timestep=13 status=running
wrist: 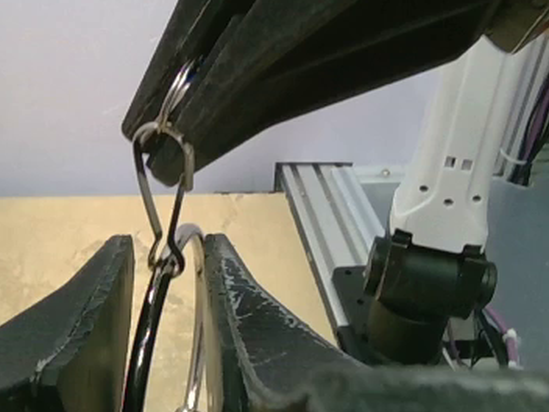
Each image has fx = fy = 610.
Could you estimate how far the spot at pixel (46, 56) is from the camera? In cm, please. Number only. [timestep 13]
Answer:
65.2
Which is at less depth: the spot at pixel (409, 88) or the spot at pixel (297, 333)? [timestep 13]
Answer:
spot at pixel (297, 333)
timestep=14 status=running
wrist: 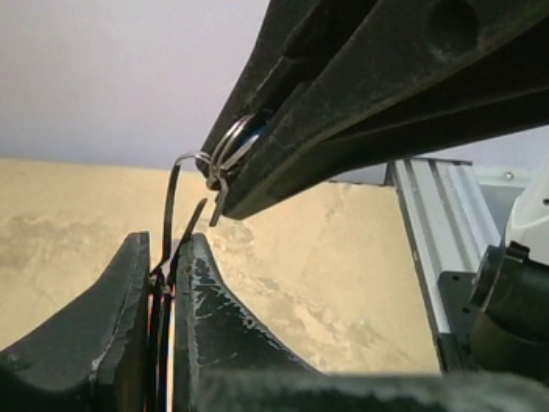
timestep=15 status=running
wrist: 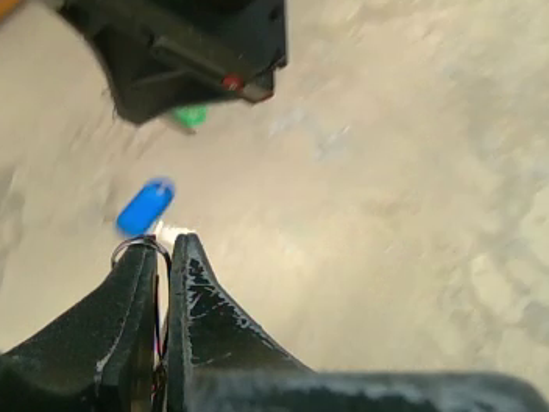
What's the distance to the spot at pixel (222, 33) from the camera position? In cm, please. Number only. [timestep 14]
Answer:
68.0
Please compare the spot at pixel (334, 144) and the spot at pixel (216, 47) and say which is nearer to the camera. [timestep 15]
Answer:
spot at pixel (216, 47)
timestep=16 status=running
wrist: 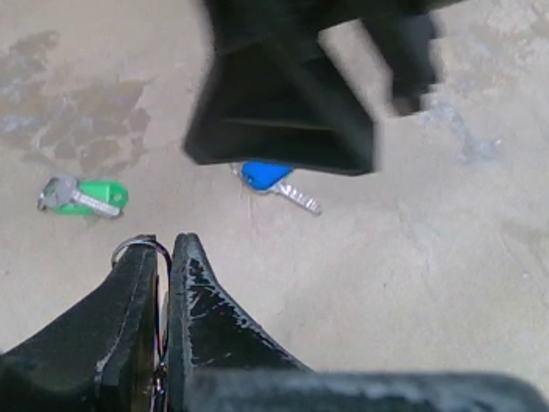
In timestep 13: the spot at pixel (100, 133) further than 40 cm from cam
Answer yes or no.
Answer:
Yes
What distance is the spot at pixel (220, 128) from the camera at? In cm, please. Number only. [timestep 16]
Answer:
21.5
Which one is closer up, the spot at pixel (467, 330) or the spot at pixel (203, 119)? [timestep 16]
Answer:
spot at pixel (203, 119)
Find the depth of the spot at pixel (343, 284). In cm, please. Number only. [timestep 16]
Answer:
35.2
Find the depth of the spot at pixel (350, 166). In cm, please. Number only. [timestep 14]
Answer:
14.0
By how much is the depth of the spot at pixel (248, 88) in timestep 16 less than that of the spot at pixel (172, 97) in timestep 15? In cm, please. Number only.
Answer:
6.0
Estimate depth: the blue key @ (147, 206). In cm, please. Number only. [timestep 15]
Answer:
39.9
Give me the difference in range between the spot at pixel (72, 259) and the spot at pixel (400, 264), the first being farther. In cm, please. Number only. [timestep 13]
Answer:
15.2
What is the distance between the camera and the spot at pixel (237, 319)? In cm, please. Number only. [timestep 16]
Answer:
9.5
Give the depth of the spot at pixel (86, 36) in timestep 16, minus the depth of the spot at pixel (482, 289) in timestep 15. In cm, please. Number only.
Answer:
5.9
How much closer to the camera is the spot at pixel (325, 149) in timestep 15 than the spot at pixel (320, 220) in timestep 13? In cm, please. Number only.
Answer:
28.4
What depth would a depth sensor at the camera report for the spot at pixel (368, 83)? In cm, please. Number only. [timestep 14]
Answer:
9.9
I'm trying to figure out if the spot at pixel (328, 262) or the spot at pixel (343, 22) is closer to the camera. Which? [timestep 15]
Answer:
spot at pixel (328, 262)
